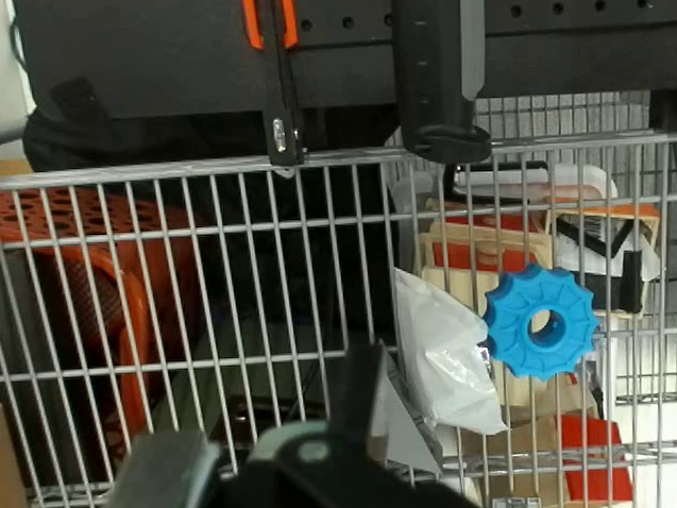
Q: Who's closer to the camera, the spot at (671, 119) or the spot at (73, 315)? Answer in a sentence.
A: Of the spot at (671, 119) and the spot at (73, 315), the lower depth value goes to the spot at (671, 119).
Q: is the camera less than 38in away from the spot at (284, 207)
A: Yep
Q: Find the distance between the spot at (671, 119) and the spot at (115, 100). (Unit: inches) A rough figure will do. Answer in a sentence.
A: The actual distance between the spot at (671, 119) and the spot at (115, 100) is close to 15in.
Q: What's the camera's distance to the spot at (115, 100)? (Unit: inches) A rough figure will do. Answer in a sentence.
A: Along the camera's viewing axis, the spot at (115, 100) is 22in out.
